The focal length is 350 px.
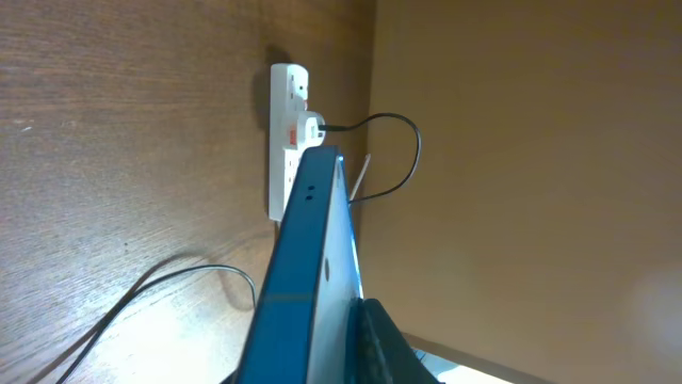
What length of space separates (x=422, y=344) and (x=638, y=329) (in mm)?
435

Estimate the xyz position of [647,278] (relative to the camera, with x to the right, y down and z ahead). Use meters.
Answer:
(0.569, 0.160, 0.637)

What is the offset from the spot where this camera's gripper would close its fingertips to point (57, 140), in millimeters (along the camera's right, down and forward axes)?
(-185, -68, 128)

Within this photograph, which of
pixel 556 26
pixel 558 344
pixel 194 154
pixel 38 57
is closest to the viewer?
pixel 38 57

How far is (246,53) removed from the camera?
0.382 meters

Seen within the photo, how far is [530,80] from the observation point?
2.170 feet

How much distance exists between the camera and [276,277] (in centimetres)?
6.9

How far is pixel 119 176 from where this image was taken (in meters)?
0.267

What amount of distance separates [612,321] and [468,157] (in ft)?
1.397

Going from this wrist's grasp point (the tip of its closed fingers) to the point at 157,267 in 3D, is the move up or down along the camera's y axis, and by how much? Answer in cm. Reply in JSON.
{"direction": "down", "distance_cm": 3.4}

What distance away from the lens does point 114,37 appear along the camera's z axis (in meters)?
0.248

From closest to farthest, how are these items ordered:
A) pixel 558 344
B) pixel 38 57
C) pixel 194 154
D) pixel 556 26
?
pixel 38 57 < pixel 194 154 < pixel 556 26 < pixel 558 344

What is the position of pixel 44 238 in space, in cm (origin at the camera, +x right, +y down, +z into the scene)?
(-19.6, 3.0, 22.5)

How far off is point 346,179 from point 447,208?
0.774ft

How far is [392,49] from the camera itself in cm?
76.2

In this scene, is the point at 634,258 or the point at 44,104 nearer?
the point at 44,104

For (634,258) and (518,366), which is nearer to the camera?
(634,258)

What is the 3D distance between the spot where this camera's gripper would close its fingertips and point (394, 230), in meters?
0.756

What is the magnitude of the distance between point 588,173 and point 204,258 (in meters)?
0.682

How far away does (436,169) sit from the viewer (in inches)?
30.20

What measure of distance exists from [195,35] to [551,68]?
628 mm

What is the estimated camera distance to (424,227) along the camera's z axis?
2.635 feet

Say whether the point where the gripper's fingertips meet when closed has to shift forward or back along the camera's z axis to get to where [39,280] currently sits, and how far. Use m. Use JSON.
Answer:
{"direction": "forward", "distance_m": 0.131}

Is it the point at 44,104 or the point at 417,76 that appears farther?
the point at 417,76

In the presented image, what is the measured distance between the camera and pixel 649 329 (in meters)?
0.651

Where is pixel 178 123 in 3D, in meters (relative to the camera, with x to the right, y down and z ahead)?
(-0.148, -0.063, 0.312)

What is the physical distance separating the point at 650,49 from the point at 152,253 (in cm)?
80.0
